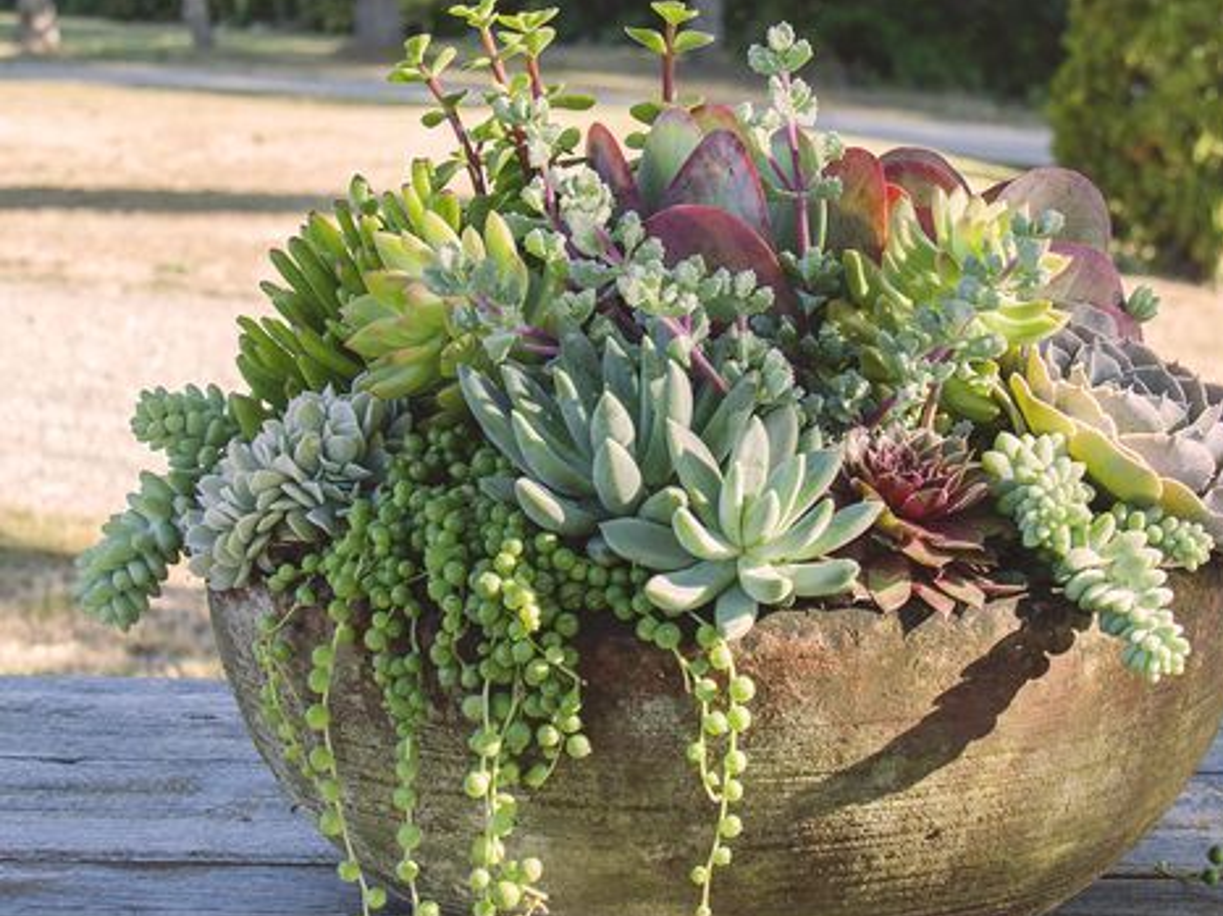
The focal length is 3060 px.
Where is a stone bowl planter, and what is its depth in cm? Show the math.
Pixel: (833, 780)
Opposite edges: (305, 804), (1211, 741)
Size in pixels = sqrt((1211 - 305)**2 + (804 - 741)**2) = 908 px
Actual size ~ 37.0 cm
Depth = focal length * actual size / size in pixels = 3060 * 37.0 / 908 = 124.7 cm
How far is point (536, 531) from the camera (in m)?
1.229
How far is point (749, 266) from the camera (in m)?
1.285
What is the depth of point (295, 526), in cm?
125.6
